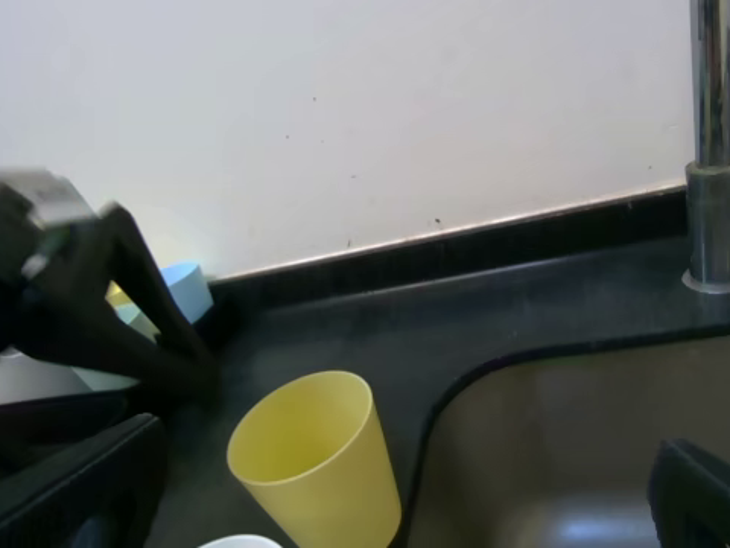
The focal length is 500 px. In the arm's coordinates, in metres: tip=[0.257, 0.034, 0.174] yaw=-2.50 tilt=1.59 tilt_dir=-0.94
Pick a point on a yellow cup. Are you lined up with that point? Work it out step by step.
Yellow cup: pixel (312, 448)
Where the gripper would land if it went straight down: below the picture
Offset right in the picture ≈ -0.099 m
Offset up in the picture ≈ 0.139 m
Picture right, in the arm's axes = (cos(yaw), sin(yaw)) = (cos(-2.50), sin(-2.50)) = (-0.801, -0.598)
Picture up, in the arm's axes = (-sin(yaw), cos(yaw)) = (0.598, -0.801)
Move = offset right * picture right + offset up * picture up = -0.099 * (-0.801, -0.598) + 0.139 * (0.598, -0.801) = (0.162, -0.052) m
New position = tip + move = (0.257, 0.034) + (0.162, -0.052) = (0.419, -0.018) m
Distance to move = sqrt(0.162^2 + (-0.052)^2) = 0.170 m
Lined up (within 0.02 m)? 0.170 >= 0.02, so no
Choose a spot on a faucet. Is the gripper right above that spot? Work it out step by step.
Faucet: pixel (714, 152)
Where the gripper would land if it went straight down: below the picture
Offset right in the picture ≈ 0.198 m
Offset up in the picture ≈ 0.280 m
Picture right, in the arm's axes = (cos(yaw), sin(yaw)) = (cos(-2.50), sin(-2.50)) = (-0.801, -0.598)
Picture up, in the arm's axes = (-sin(yaw), cos(yaw)) = (0.598, -0.801)
Move = offset right * picture right + offset up * picture up = 0.198 * (-0.801, -0.598) + 0.280 * (0.598, -0.801) = (0.009, -0.343) m
New position = tip + move = (0.257, 0.034) + (0.009, -0.343) = (0.266, -0.309) m
Distance to move = sqrt(0.009^2 + (-0.343)^2) = 0.343 m
Lined up (within 0.02 m)? 0.343 >= 0.02, so no
